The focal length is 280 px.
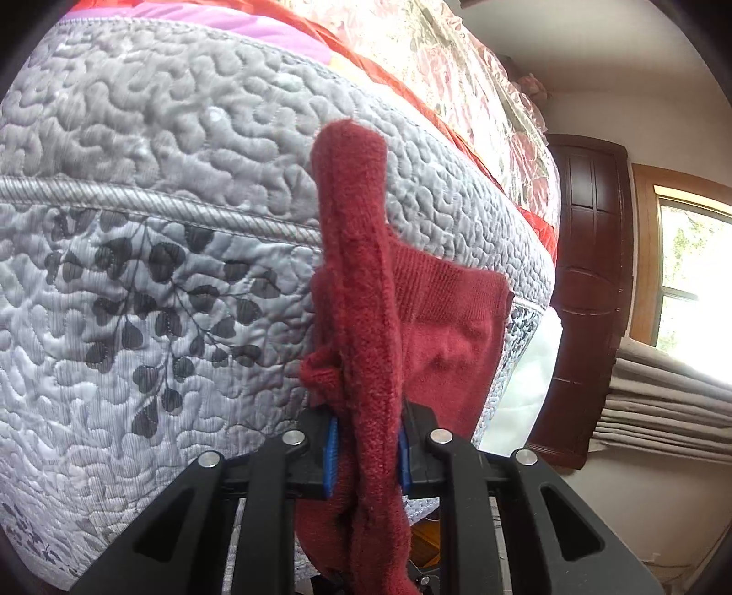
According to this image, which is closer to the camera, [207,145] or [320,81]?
[207,145]

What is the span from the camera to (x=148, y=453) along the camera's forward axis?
14.7cm

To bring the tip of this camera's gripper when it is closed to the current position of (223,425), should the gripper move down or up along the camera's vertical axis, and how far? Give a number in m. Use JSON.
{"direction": "down", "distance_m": 0.063}

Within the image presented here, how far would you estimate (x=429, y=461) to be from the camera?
0.07m

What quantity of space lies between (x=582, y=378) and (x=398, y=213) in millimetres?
1366

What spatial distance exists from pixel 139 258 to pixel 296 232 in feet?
0.39

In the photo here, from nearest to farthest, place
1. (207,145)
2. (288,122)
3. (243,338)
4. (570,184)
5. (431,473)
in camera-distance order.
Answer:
(431,473)
(207,145)
(288,122)
(243,338)
(570,184)

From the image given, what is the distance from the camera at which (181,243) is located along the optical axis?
15.3 cm

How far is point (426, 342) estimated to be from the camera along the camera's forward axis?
31.7 cm

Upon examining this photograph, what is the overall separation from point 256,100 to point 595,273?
1.49 meters

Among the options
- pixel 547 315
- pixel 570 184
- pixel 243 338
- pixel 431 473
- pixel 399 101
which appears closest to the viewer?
pixel 431 473

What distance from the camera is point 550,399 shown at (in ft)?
3.71

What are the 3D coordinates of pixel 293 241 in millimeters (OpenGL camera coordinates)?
(-55, 52, -203)

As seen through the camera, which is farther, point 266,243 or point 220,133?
point 266,243

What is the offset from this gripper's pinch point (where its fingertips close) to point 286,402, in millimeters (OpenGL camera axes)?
(-75, -52, -116)

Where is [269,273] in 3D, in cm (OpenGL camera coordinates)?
(-7.3, 2.8, -20.0)

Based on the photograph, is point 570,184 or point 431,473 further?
point 570,184

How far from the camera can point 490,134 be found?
750 millimetres

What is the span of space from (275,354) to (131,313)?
12.4cm

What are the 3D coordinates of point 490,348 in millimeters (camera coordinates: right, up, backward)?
(196, -61, -410)

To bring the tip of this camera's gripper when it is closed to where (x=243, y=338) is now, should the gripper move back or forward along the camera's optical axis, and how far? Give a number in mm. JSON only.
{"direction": "forward", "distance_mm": 74}

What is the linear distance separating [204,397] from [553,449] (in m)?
1.58

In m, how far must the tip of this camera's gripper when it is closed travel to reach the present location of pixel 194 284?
0.14

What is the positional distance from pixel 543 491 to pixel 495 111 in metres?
1.12

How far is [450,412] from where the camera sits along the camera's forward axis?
40.4 cm

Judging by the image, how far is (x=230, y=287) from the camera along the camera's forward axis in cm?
18.6

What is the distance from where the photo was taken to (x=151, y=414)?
15.5 centimetres
